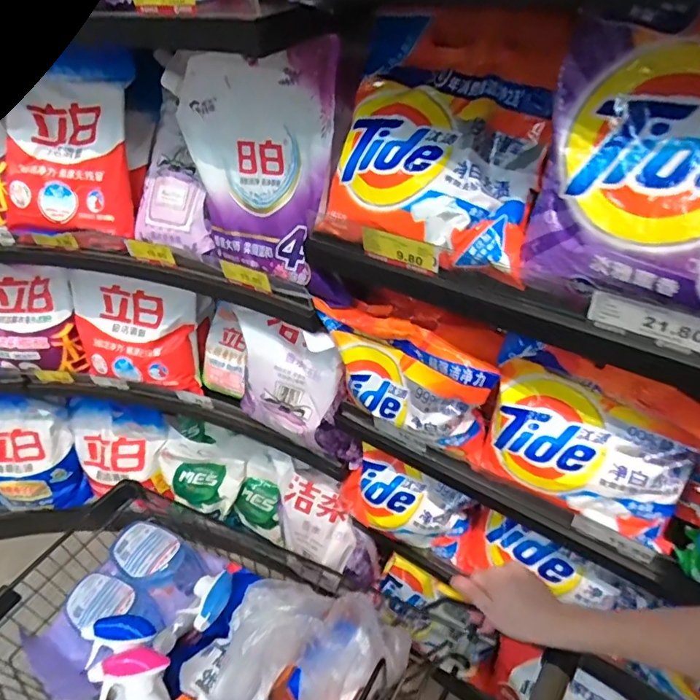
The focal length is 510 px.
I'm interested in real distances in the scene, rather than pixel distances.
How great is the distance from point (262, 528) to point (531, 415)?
36.79 inches

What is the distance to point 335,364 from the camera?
0.785 m

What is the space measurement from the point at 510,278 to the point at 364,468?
0.527 meters

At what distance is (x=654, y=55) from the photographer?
14.31 inches

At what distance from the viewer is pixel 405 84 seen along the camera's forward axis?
550mm

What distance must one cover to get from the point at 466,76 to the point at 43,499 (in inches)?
62.92

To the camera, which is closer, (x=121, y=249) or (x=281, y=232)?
(x=281, y=232)

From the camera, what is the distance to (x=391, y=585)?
43.51 inches

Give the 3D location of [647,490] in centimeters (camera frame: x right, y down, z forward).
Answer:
(33.0, 15.5, 56.4)

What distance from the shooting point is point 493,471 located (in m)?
0.684

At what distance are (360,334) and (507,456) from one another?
9.58 inches

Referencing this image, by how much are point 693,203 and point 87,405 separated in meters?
1.472

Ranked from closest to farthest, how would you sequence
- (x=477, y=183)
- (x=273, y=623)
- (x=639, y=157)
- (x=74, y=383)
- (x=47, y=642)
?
(x=639, y=157) < (x=477, y=183) < (x=273, y=623) < (x=47, y=642) < (x=74, y=383)

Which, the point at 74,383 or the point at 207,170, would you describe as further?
the point at 74,383

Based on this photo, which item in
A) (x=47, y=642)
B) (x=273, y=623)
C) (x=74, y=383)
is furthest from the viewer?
(x=74, y=383)

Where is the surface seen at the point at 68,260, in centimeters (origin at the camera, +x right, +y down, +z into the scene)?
(-52.1, -16.5, 94.1)

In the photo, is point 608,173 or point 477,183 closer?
point 608,173

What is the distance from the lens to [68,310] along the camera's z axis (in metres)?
1.115

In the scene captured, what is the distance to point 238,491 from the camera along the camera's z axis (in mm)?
1363

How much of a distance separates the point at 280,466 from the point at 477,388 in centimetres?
68.0

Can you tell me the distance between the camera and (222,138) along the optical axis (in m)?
0.698

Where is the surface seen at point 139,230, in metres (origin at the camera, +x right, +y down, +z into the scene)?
(-0.343, -0.195, 0.831)

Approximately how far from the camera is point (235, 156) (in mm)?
703
